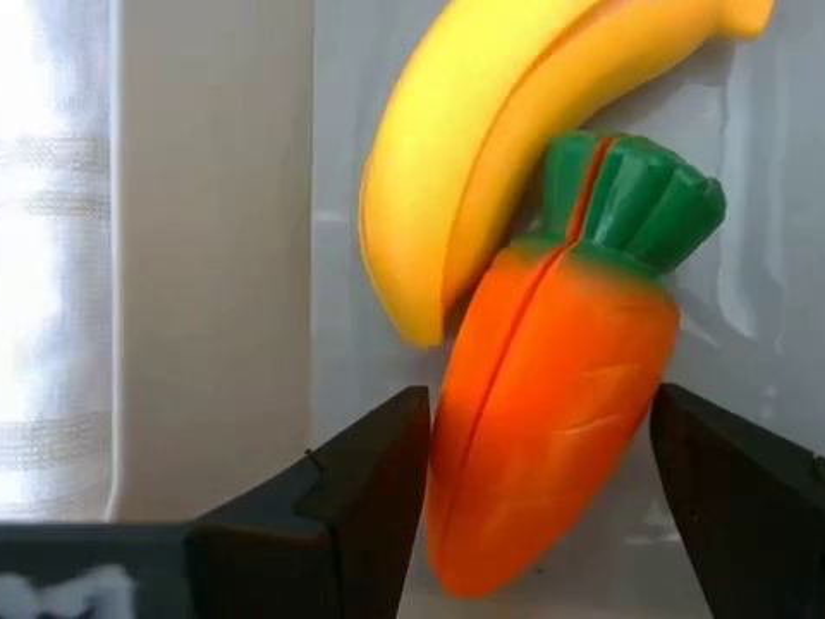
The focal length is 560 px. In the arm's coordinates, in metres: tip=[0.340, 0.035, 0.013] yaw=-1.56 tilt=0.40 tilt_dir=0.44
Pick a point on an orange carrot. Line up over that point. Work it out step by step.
Orange carrot: at (545, 396)
Going straight down, the gripper lands at: (540, 407)
Error right in the picture ~ 0.002 m
Error up in the picture ~ 0.006 m
Picture right, in the arm's axes = (cos(yaw), sin(yaw)) = (cos(-1.56), sin(-1.56)) = (0.011, -1.000)
Picture up, in the arm's axes = (-sin(yaw), cos(yaw)) = (1.000, 0.011)
Move = error right * picture right + error up * picture up = 0.002 * (0.011, -1.000) + 0.006 * (1.000, 0.011) = (0.006, -0.002) m
Goal = tip + move = (0.340, 0.035) + (0.006, -0.002) = (0.346, 0.033) m
Length of the move = sqrt(0.006**2 + (-0.002)**2) = 0.006 m
Lined up before the move (within 0.02 m)? 0.006 < 0.02, so yes
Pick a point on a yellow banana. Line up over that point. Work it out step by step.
Yellow banana: at (468, 155)
Going straight down, the gripper lands at: (540, 407)
Error right in the picture ~ -0.012 m
Error up in the picture ~ 0.045 m
Picture right, in the arm's axes = (cos(yaw), sin(yaw)) = (cos(-1.56), sin(-1.56)) = (0.011, -1.000)
Picture up, in the arm's axes = (-sin(yaw), cos(yaw)) = (1.000, 0.011)
Move = error right * picture right + error up * picture up = -0.012 * (0.011, -1.000) + 0.045 * (1.000, 0.011) = (0.045, 0.012) m
Goal = tip + move = (0.340, 0.035) + (0.045, 0.012) = (0.385, 0.047) m
Length of the move = sqrt(0.045**2 + 0.012**2) = 0.047 m
Lined up before the move (within 0.02 m)? 0.047 >= 0.02, so no
